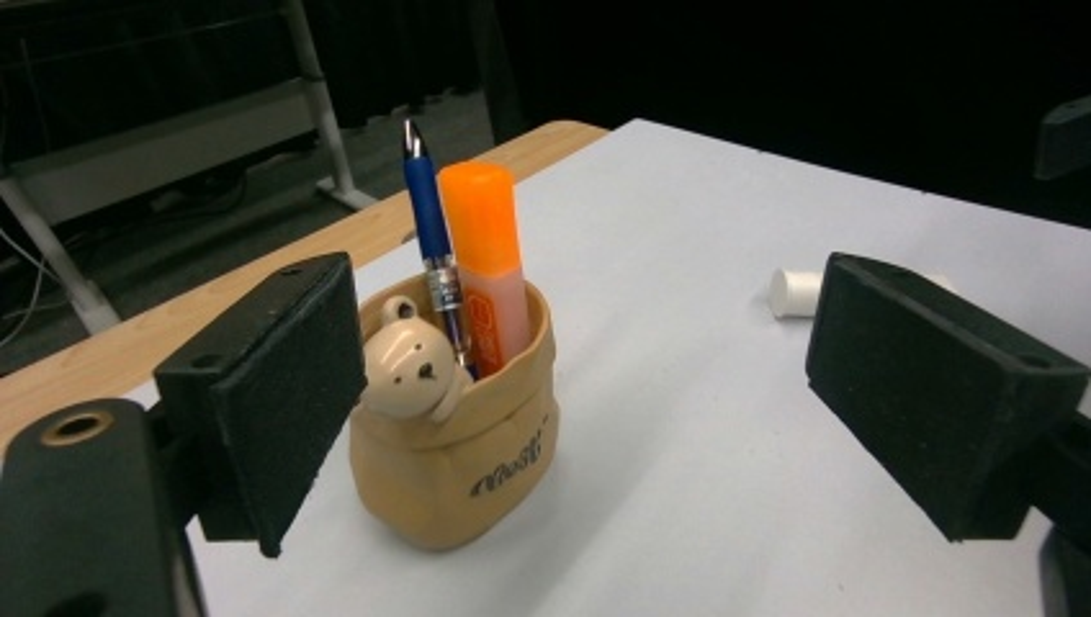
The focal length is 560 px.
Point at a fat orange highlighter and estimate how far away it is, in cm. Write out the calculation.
Location: (474, 183)
Endpoints: (461, 272), (519, 260)
Span in pixels = √((519 - 461)² + (272 - 260)²) = 59 px
Physical span ≈ 2.1 cm
Depth = focal length × physical span / span in pixels = 560 × 2.1 / 59 = 19.9 cm
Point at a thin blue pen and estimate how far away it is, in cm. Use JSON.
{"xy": [438, 255], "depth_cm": 21.1}
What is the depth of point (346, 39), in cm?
203.8
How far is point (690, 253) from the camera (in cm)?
36.2
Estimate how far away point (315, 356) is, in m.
0.09
